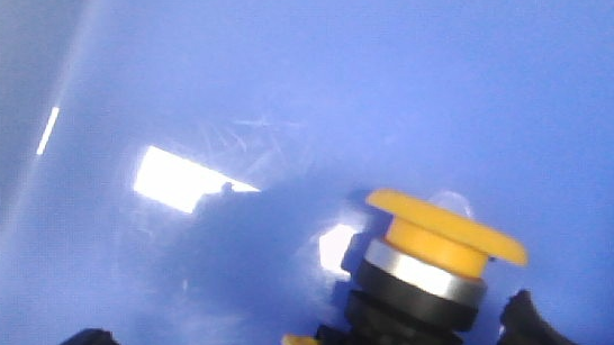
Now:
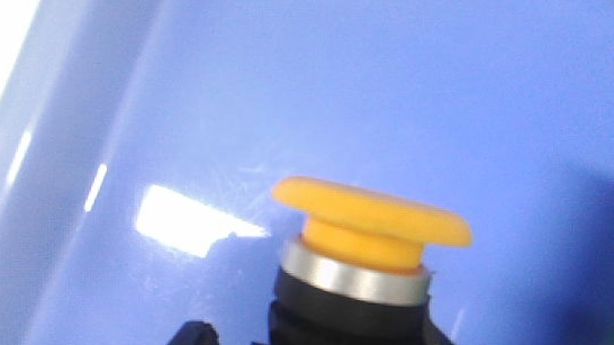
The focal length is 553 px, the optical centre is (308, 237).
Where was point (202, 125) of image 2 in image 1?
[188, 60]
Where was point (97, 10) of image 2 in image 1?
out of view
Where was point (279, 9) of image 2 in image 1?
out of view
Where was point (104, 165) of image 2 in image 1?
[56, 108]
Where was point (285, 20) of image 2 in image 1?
out of view
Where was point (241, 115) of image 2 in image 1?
[239, 48]
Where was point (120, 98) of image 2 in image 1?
[77, 20]
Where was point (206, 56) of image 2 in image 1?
out of view
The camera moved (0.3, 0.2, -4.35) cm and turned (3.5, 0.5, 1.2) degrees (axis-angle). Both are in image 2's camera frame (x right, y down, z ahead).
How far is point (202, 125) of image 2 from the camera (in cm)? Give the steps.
In image 1: (188, 60)
Lens distortion: small
With the camera's turn undone = (188, 60) rotated by (-3.5, -0.5, -1.2) degrees = (182, 99)
Parallax in y = 99 - 125 = -26 px
Pixels from centre = 99 - 237 = -138 px
Depth = (focal length * move down - pixels from centre * move ahead) / parallax = (553 * 0.2 - (-138) * (-4.35)) / (-26) = (110.6 - 600.3) / (-26) = -489.7 / (-26) = 18.8 cm
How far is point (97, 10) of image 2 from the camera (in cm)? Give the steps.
In image 1: out of view, so can't triangulate
Depth ~ 16.2 cm
